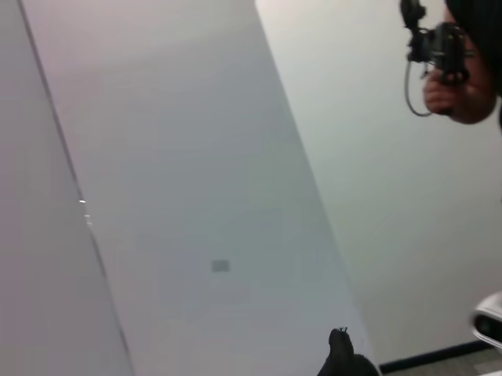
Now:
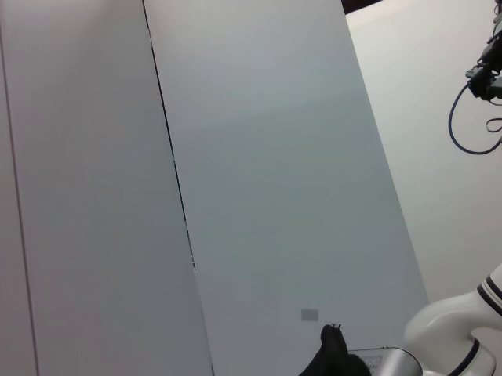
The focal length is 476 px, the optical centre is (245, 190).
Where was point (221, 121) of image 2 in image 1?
[105, 63]
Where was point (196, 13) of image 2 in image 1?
out of view
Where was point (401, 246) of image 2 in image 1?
[306, 187]
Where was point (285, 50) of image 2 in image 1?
out of view
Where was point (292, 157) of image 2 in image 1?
[190, 100]
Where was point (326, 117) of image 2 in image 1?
[223, 56]
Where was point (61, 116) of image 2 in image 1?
out of view
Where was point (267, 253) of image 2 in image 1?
[170, 206]
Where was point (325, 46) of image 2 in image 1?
out of view
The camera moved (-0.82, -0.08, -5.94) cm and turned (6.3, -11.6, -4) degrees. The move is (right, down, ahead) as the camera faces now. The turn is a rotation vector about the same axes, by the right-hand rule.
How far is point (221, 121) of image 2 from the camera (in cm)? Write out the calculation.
Match in image 1: (105, 63)
Lens distortion: small
Corrected for the turn = (105, 63) rotated by (-6.3, 11.6, 4) degrees = (214, 116)
Shift in x = 214 - 221 = -7 px, too small to triangulate
Depth by eye ~ 97.3 cm
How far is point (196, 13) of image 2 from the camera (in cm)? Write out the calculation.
Match in image 1: out of view, so can't triangulate
Depth by eye ~ 102.3 cm
